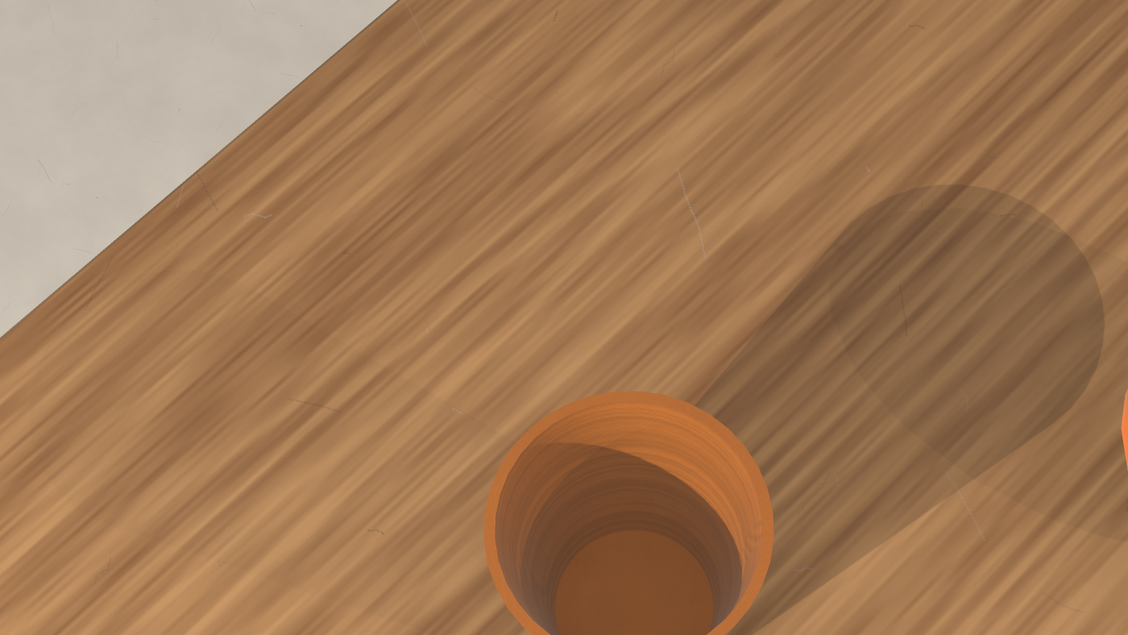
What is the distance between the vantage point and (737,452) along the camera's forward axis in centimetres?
53.2

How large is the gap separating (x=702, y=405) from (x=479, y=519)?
79mm

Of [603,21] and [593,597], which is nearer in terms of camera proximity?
[593,597]

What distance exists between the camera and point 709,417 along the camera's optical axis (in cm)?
53.6

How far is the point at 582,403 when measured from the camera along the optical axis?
0.540 m

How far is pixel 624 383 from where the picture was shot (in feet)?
2.078

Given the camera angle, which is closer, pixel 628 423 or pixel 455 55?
pixel 628 423

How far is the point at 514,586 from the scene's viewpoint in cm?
53.5

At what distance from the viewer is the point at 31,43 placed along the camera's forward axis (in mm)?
1436

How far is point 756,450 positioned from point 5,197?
2.941 ft

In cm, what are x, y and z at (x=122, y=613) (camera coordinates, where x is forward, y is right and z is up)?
(61.2, -13.5, -9.1)

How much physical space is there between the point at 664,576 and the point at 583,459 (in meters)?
0.061

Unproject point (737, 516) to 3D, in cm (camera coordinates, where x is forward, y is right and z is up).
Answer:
(55.2, 4.8, -5.5)

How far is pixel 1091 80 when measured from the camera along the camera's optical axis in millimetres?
667

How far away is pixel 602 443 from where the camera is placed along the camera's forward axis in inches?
22.00

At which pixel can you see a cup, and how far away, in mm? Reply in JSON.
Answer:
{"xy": [628, 520], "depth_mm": 604}

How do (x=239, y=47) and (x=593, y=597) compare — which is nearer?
(x=593, y=597)

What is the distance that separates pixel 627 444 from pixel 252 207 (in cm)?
17.5
